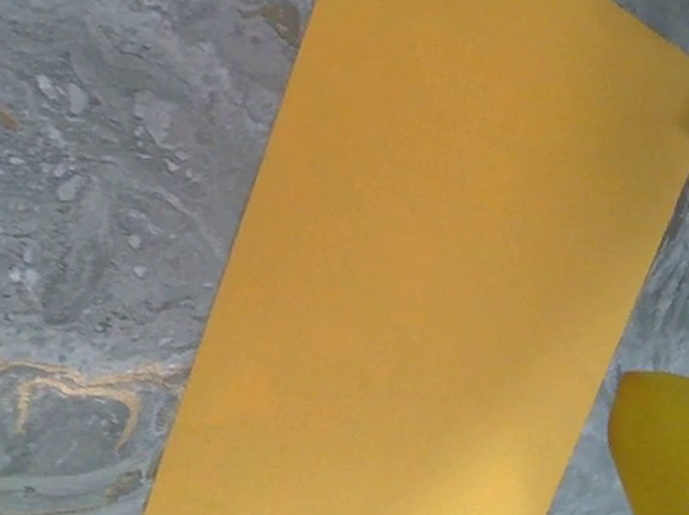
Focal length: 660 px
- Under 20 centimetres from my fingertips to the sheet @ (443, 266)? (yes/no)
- Yes
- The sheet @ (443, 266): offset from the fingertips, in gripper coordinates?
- Right 4.8 centimetres, then down 3.6 centimetres, then forward 8.9 centimetres
